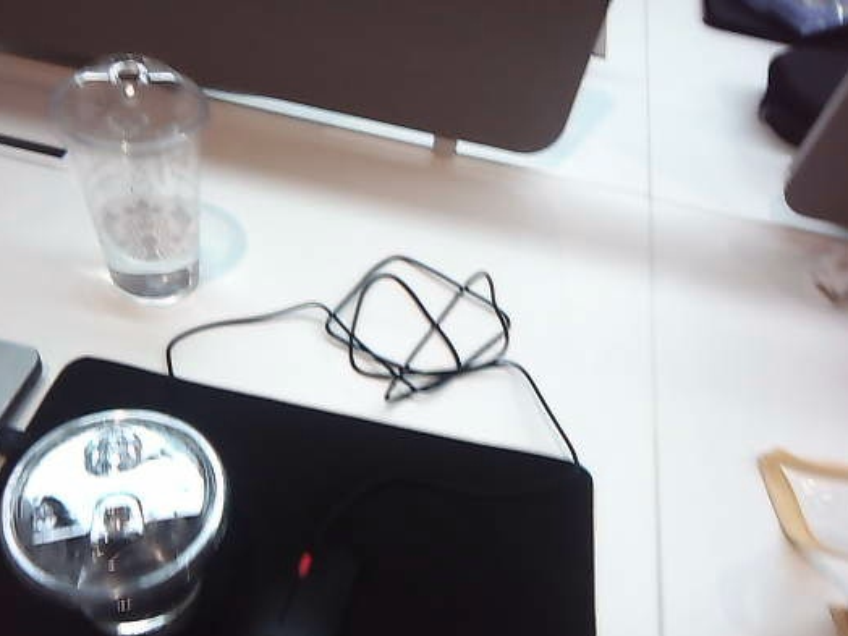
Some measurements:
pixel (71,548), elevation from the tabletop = 10.5 cm
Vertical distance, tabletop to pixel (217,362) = 0.0 cm
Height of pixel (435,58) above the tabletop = 9.7 cm
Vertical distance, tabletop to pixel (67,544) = 10.5 cm
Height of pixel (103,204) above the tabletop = 9.4 cm
